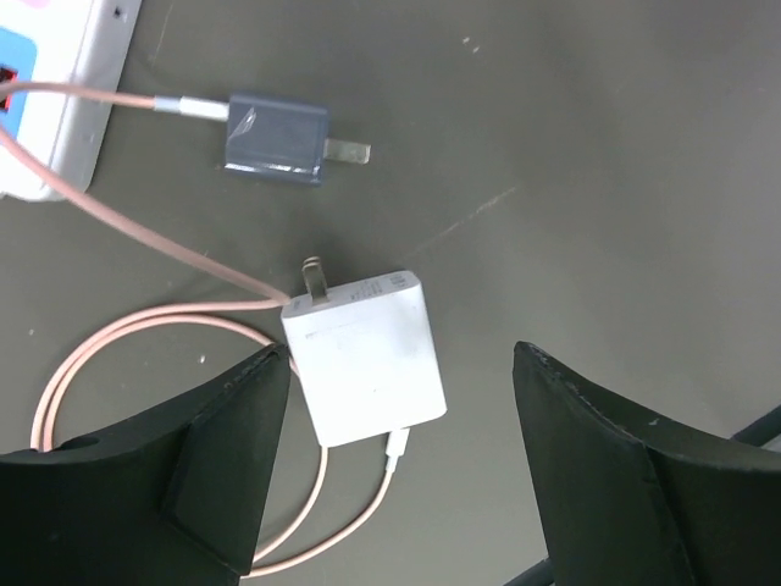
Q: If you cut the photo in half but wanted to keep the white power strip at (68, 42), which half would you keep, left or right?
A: Left.
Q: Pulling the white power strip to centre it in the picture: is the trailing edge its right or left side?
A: Left.
